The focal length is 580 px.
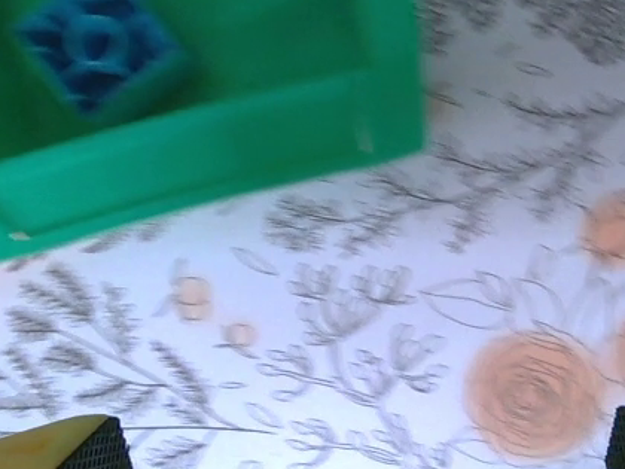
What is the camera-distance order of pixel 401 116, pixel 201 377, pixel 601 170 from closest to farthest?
pixel 401 116 < pixel 601 170 < pixel 201 377

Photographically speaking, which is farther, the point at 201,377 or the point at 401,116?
the point at 201,377

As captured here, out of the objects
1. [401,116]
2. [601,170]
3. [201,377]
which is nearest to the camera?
[401,116]

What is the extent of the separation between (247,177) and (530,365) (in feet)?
0.327

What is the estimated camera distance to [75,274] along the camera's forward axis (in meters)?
0.188

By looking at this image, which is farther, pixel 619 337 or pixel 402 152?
pixel 619 337

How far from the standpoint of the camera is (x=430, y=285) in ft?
0.564

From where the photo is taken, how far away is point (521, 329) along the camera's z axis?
169 millimetres

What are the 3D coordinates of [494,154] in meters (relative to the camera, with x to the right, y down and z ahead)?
(0.054, -0.024, 0.167)

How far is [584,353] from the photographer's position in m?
0.166

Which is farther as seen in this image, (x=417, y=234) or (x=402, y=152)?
(x=417, y=234)

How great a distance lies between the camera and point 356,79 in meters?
0.125

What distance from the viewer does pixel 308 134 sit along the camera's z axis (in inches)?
5.34

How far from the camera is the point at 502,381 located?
170mm

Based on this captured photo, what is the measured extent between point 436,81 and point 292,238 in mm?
64

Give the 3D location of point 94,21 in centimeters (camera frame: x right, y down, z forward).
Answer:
(-5.7, -5.6, 15.5)

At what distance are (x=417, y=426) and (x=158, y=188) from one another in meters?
0.102

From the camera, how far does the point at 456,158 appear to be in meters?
0.168

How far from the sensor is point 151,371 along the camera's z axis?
0.186 metres

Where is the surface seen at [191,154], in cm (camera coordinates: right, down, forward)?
(-2.8, -1.9, 13.9)

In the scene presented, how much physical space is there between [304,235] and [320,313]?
24mm

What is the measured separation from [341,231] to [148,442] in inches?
3.55

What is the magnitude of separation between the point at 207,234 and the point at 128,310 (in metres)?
0.035
